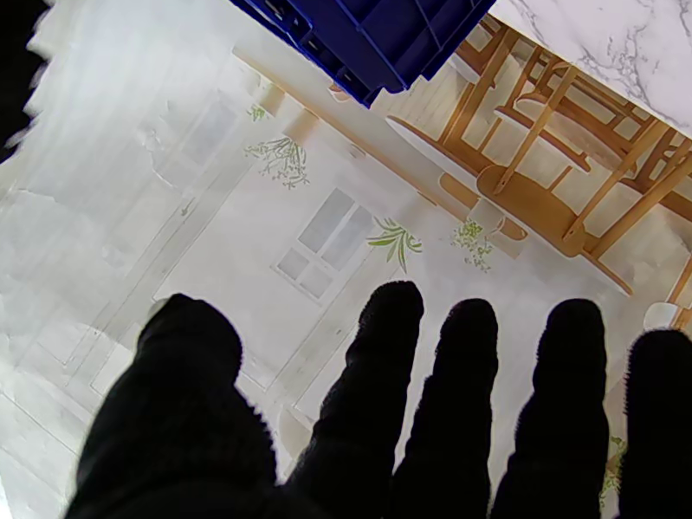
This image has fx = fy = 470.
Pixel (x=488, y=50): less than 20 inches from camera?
No
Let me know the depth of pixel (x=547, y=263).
24.8 inches
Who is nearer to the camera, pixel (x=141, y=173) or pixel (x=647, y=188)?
Pixel (x=647, y=188)
